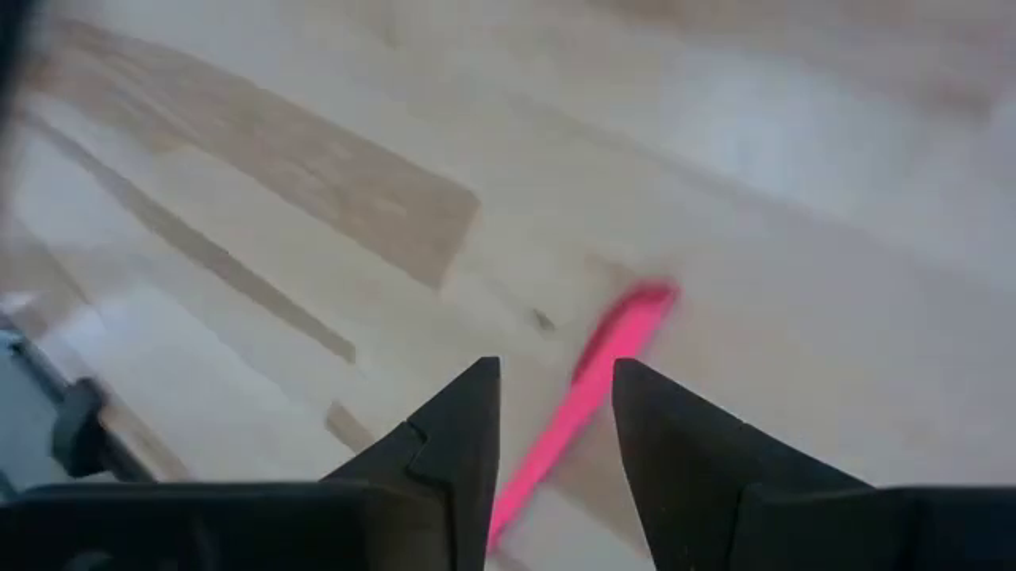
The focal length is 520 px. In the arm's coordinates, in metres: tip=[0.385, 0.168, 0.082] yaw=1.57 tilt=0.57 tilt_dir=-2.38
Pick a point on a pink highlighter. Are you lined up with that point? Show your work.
Pink highlighter: at (632, 319)
Spot straight below the gripper: (637, 347)
Error right in the picture ≈ -0.001 m
Error up in the picture ≈ 0.011 m
Picture right, in the arm's axes = (cos(yaw), sin(yaw)) = (cos(1.57), sin(1.57)) = (0.001, 1.000)
Picture up, in the arm's axes = (-sin(yaw), cos(yaw)) = (-1.000, 0.001)
Move = error right * picture right + error up * picture up = -0.001 * (0.001, 1.000) + 0.011 * (-1.000, 0.001) = (-0.011, -0.001) m
Target = tip + move = (0.385, 0.168) + (-0.011, -0.001) = (0.374, 0.167) m
Distance to move = sqrt((-0.011)^2 + (-0.001)^2) = 0.011 m
Lined up (within 0.02 m)? 0.011 < 0.02, so yes
